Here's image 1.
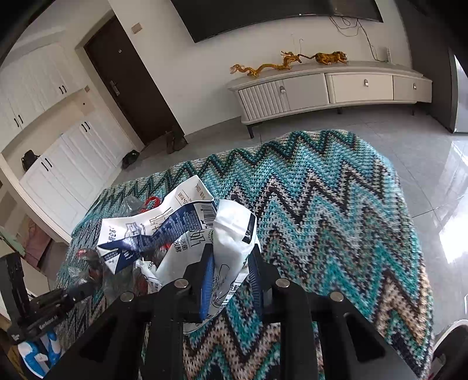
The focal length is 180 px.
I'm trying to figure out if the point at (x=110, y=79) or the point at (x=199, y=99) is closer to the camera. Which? The point at (x=199, y=99)
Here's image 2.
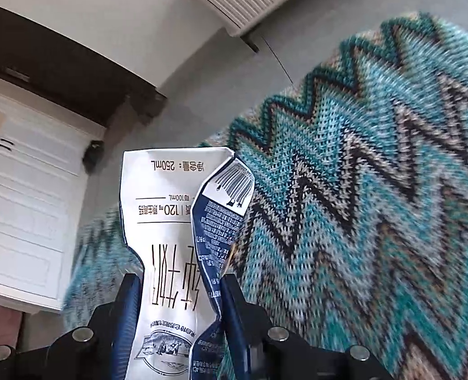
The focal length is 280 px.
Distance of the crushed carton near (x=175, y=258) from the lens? About 10.5 centimeters
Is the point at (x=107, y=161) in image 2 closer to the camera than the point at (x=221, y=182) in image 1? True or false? False
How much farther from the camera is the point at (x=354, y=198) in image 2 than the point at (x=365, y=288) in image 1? 7.0 centimeters
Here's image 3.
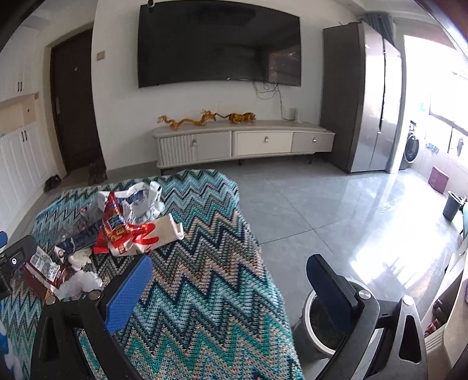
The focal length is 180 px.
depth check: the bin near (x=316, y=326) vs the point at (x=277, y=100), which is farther The point at (x=277, y=100)
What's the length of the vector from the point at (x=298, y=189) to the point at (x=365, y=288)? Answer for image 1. About 11.5 centimeters
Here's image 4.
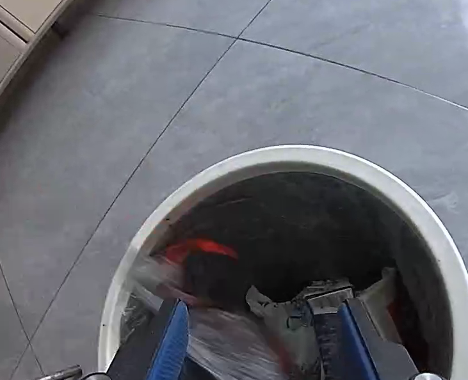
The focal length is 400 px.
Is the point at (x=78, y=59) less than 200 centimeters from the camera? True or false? True
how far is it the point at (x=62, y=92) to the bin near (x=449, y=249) About 125.1 centimeters
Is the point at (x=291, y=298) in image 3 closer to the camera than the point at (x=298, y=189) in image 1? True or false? False
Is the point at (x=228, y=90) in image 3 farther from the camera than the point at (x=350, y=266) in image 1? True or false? True
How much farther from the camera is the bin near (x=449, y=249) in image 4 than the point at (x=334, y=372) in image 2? 10.9 centimeters
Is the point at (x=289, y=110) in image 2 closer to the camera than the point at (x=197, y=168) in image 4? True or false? True
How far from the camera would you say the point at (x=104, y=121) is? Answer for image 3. About 132.4 centimeters
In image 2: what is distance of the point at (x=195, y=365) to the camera About 8.9 centimeters
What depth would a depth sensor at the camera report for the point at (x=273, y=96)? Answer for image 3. About 170.1 centimeters
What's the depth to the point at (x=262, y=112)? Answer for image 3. About 176.1 centimeters
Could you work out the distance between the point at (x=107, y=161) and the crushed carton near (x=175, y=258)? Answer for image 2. About 213.5 centimeters
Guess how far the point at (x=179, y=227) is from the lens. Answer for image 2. About 11.1 centimeters
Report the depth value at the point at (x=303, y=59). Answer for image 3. About 155.8 centimeters
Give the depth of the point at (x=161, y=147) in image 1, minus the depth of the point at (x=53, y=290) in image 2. 35.3 centimeters
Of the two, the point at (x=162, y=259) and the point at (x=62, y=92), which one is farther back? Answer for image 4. The point at (x=62, y=92)
